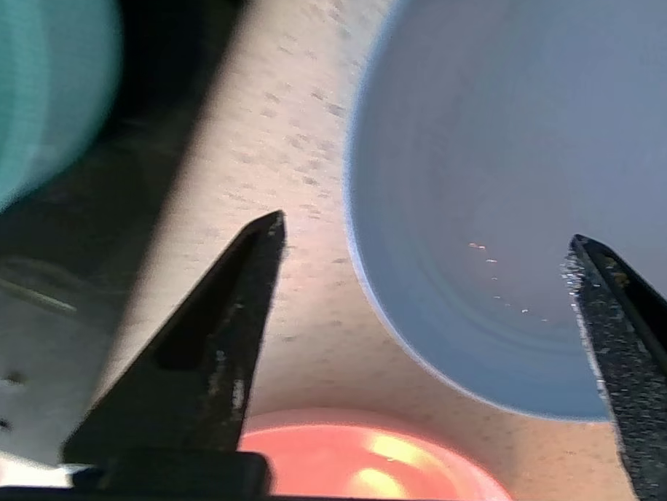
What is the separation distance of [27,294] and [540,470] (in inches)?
10.49

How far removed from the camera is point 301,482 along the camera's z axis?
0.241m

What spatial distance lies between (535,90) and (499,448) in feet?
0.595

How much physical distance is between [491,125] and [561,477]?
0.211 metres

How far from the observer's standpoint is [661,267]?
7.23 inches

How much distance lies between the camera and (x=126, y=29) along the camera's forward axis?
0.157 m

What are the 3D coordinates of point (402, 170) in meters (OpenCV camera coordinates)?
(0.025, -0.029, 0.168)

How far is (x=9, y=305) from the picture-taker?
0.208 meters

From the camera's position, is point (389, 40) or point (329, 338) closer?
point (389, 40)

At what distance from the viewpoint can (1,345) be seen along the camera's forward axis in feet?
0.712

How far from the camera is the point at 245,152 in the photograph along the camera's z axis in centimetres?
17.3

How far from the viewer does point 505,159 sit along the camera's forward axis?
169 millimetres

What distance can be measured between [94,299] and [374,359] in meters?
0.120

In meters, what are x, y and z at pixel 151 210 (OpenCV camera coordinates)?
(-0.067, -0.015, 0.184)

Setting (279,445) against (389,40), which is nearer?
(389,40)

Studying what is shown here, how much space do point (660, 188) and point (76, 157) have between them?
21.7 centimetres

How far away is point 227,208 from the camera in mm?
183

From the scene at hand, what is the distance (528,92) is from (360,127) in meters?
0.062

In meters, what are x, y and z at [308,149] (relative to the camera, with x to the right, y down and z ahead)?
(-0.008, -0.036, 0.172)

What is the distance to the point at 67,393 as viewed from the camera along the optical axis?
0.749 ft
